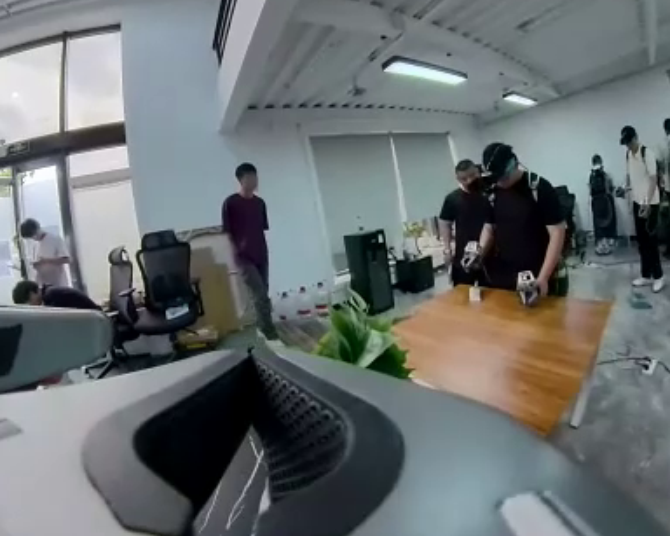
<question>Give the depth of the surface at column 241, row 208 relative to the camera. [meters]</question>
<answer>2.328m</answer>
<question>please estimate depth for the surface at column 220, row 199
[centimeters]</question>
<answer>289.6cm</answer>
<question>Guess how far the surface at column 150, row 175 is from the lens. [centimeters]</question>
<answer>243.7cm</answer>
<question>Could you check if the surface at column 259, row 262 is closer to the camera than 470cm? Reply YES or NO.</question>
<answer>YES</answer>
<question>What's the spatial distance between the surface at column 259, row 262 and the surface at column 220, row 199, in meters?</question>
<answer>1.088m</answer>
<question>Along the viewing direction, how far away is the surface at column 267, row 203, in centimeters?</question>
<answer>321.5cm</answer>
